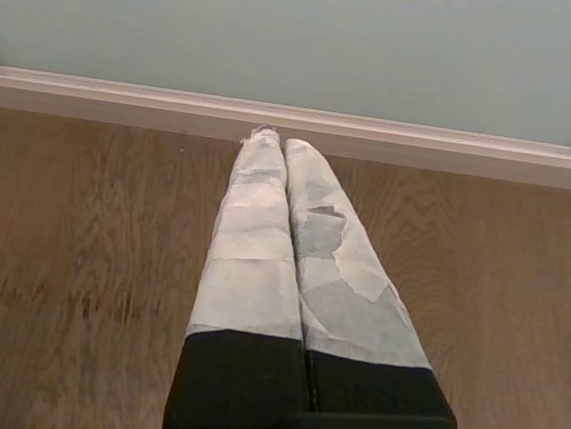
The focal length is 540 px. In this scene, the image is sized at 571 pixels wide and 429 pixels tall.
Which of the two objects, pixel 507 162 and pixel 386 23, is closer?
pixel 386 23

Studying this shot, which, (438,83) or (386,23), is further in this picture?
(438,83)

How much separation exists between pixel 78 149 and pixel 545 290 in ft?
2.327

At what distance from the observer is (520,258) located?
82.4 cm

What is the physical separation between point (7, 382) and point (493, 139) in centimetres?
72.5

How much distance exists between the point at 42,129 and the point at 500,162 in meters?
0.690

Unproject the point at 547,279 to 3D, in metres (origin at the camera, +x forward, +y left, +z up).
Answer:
(0.819, -0.372, -0.091)

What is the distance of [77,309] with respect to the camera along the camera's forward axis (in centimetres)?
69.9

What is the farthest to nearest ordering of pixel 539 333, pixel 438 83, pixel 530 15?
1. pixel 539 333
2. pixel 438 83
3. pixel 530 15

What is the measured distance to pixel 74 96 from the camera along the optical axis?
0.760 meters

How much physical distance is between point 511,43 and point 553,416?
1.563ft

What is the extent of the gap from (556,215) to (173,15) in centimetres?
63.7

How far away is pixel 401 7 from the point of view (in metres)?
0.578

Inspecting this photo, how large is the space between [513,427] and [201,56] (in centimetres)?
61.9

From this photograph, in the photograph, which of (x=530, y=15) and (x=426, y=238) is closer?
(x=530, y=15)

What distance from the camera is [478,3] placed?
56.9 centimetres

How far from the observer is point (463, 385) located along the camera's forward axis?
0.742 metres

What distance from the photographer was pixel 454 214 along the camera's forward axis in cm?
83.5

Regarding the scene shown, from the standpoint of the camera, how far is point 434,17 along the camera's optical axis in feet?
1.932

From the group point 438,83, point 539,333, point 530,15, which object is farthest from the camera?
point 539,333

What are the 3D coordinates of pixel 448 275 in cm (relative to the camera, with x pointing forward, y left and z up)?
(79.7, -22.7, -8.5)

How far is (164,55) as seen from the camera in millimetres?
683

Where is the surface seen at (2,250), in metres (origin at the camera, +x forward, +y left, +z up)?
(0.712, 0.391, -0.050)
